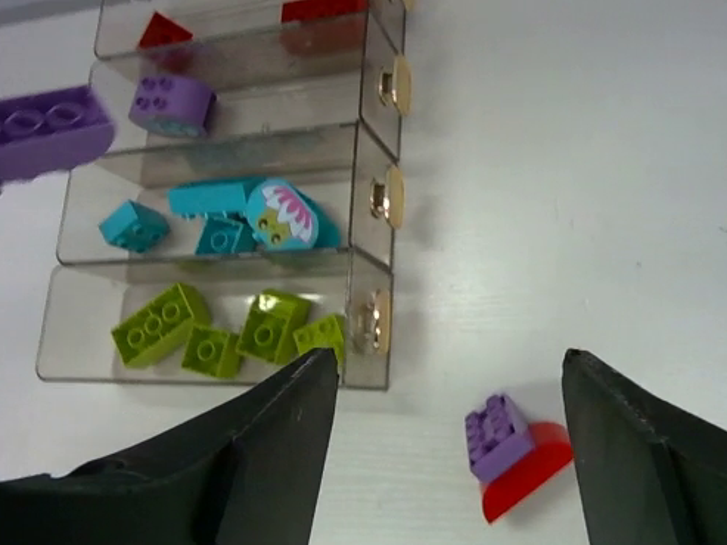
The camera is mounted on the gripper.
how far left or right do the fingers have to go to be in line with the lime green brick @ 155,330
A. 20.7 centimetres left
B. 20.7 centimetres right
=> A.
Tell me how far the end effector's fingertips are from the purple brick @ 500,441.
A. 4.9 centimetres
B. 16.1 centimetres
C. 8.9 centimetres
=> B.
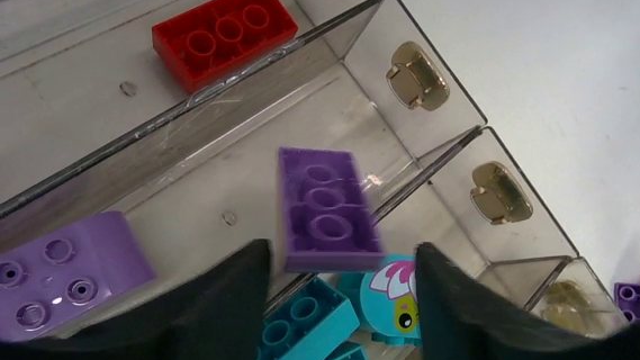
how far left or right do the fingers have to go to be in line with the purple brick @ 56,277
A. 9.9 centimetres left
B. 9.9 centimetres right
=> A.
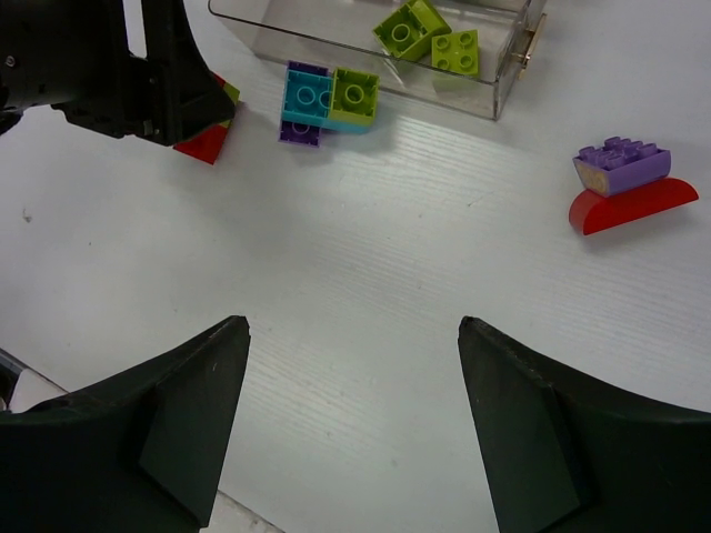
how far left or right do the fingers have to go to be in line with the purple brick @ 297,133
A. 4.3 centimetres right
B. 4.3 centimetres left
=> B.
